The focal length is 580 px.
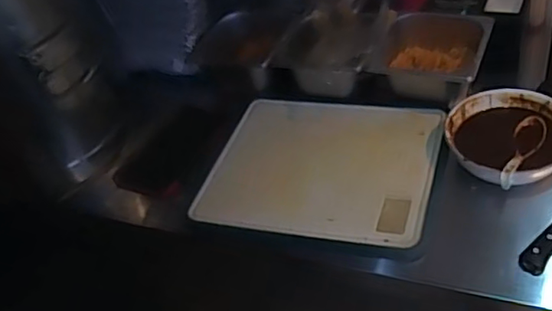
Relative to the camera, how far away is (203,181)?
94.8cm

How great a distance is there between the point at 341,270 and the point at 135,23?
0.770m

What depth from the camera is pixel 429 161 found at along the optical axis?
846 millimetres

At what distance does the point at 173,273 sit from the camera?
5.494ft

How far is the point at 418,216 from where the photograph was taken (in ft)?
2.546

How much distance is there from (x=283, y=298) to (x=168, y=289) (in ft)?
1.158

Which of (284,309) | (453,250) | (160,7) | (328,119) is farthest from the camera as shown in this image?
(284,309)

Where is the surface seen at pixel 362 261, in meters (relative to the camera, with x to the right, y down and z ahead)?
(0.217, 0.265, 1.431)

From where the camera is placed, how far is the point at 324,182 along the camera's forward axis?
879 mm

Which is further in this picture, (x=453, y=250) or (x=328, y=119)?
(x=328, y=119)

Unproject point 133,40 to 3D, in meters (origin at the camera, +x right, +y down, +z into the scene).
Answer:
(-0.255, -0.208, 1.090)

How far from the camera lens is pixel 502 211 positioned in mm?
798

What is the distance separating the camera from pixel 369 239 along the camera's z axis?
0.769 m

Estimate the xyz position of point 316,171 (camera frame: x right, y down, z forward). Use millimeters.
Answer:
(64, 26, 902)

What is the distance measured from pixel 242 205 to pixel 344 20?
1.302 feet

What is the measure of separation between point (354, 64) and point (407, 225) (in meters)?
0.305

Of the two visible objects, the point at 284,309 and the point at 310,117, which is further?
the point at 284,309

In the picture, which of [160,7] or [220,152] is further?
[160,7]

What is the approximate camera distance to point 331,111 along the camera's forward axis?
3.252 ft

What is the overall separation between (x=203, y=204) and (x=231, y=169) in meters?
0.084

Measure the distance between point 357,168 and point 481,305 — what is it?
27.3cm

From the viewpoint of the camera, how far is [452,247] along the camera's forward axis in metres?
0.869

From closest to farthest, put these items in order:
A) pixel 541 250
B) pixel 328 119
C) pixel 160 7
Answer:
pixel 541 250 < pixel 328 119 < pixel 160 7
